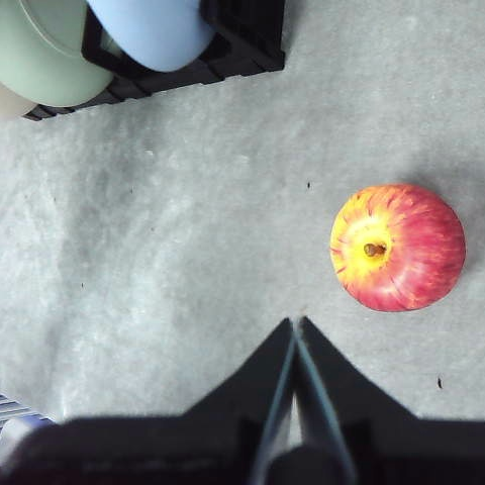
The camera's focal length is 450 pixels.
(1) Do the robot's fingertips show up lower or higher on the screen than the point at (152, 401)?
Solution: higher
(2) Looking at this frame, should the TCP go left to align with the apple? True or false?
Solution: false
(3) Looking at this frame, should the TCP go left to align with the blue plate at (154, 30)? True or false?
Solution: true
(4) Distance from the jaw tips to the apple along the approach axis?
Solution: 10.2 cm
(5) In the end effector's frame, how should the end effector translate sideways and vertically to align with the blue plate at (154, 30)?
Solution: left 9.0 cm / up 9.2 cm
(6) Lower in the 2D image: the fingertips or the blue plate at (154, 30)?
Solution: the fingertips
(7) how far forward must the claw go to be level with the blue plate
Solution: 20.2 cm
